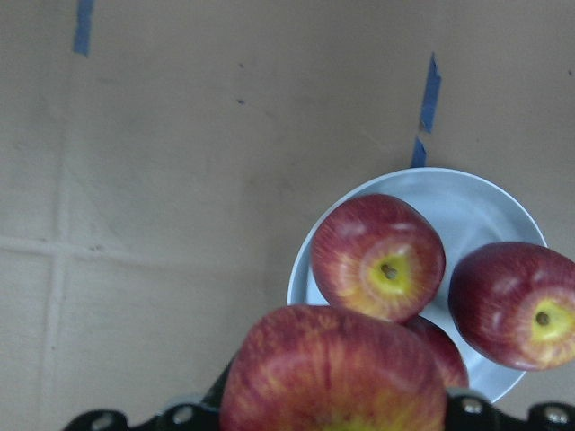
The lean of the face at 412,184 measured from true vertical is 56°.
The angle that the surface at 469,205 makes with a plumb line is 67°.
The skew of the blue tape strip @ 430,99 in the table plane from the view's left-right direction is 81°.
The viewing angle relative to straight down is 7°.
